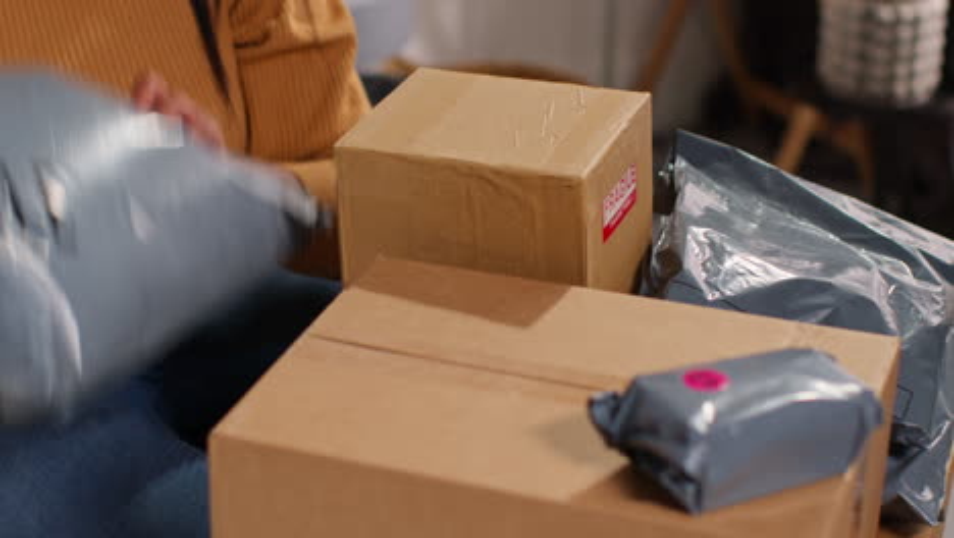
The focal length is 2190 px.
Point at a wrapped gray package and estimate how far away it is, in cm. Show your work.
Location: (740, 426)
Edge pixels: (604, 437), (881, 414)
Apparent size = √((881 - 604)² + (437 - 414)²) = 278 px
Actual size ≈ 19.7 cm
Depth = focal length × actual size / apparent size = 2190 × 19.7 / 278 = 155.2 cm
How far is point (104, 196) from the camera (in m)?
1.72
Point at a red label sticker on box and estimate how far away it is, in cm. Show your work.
Location: (618, 202)
Edge pixels: (604, 241), (634, 166)
Apparent size = √((634 - 604)² + (241 - 166)²) = 81 px
Actual size ≈ 7.0 cm
Depth = focal length × actual size / apparent size = 2190 × 7.0 / 81 = 189.3 cm
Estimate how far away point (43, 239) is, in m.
1.67
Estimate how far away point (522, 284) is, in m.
1.81
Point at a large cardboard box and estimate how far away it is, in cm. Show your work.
Location: (502, 180)
Edge pixels: (339, 172), (649, 184)
Apparent size = √((649 - 339)² + (184 - 172)²) = 310 px
Actual size ≈ 26.2 cm
Depth = focal length × actual size / apparent size = 2190 × 26.2 / 310 = 185.1 cm
